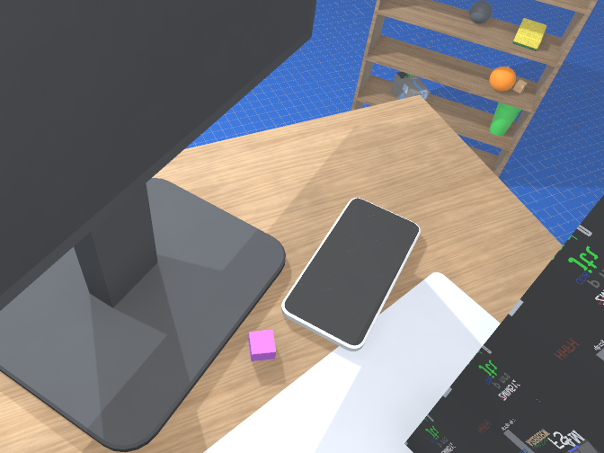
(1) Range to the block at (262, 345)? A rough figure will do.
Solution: The block at (262, 345) is at a depth of 42 centimeters.
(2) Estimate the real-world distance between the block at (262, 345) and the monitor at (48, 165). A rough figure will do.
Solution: Taking depth into account, the block at (262, 345) and the monitor at (48, 165) are 21 centimeters apart.
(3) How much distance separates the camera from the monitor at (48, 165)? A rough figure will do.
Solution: As far as I can tell, the monitor at (48, 165) is 27 centimeters from the camera.
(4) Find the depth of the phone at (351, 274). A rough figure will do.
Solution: From the lens, the phone at (351, 274) is about 48 centimeters away.
